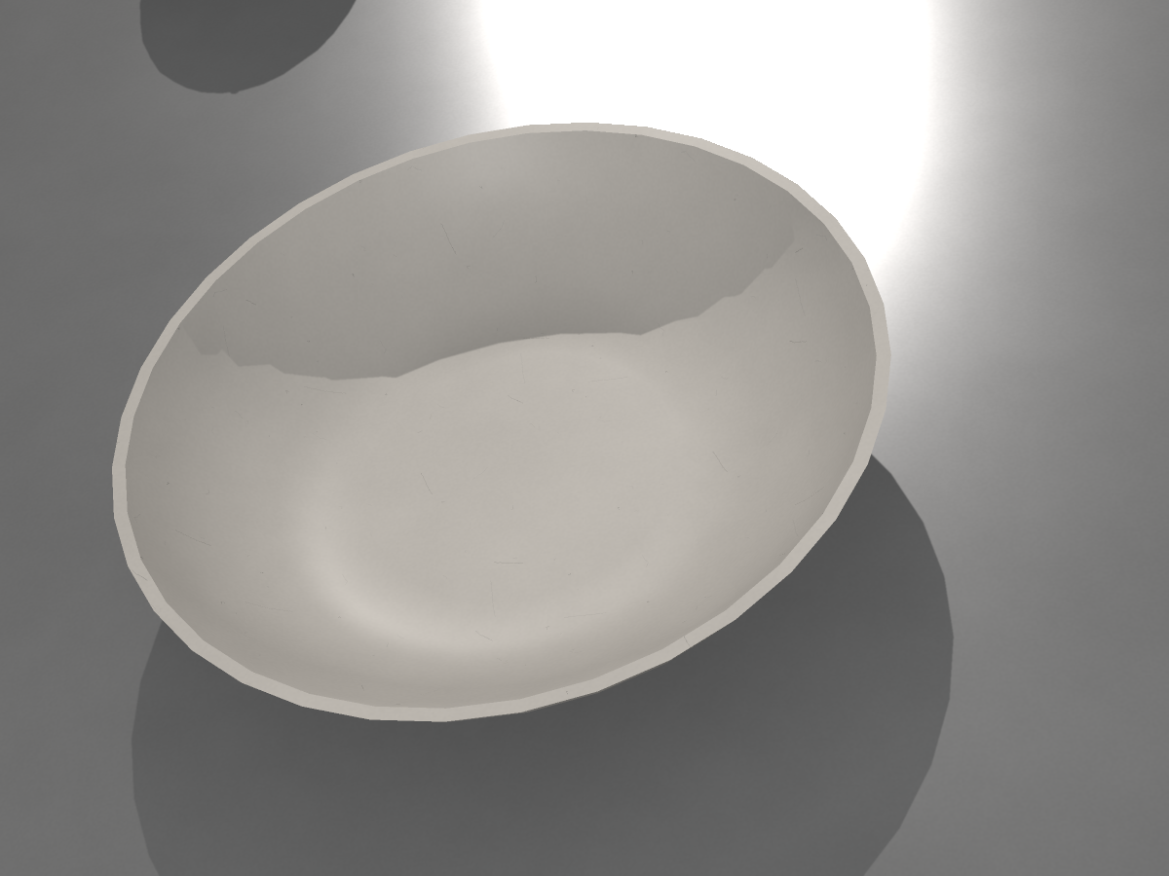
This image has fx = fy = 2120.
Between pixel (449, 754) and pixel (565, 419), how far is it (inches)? about 3.4 inches
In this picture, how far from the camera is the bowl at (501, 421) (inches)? about 19.0 inches
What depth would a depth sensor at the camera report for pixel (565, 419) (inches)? about 18.9 inches
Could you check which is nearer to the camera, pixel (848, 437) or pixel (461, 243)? pixel (848, 437)
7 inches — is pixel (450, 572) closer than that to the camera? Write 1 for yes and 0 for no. 0
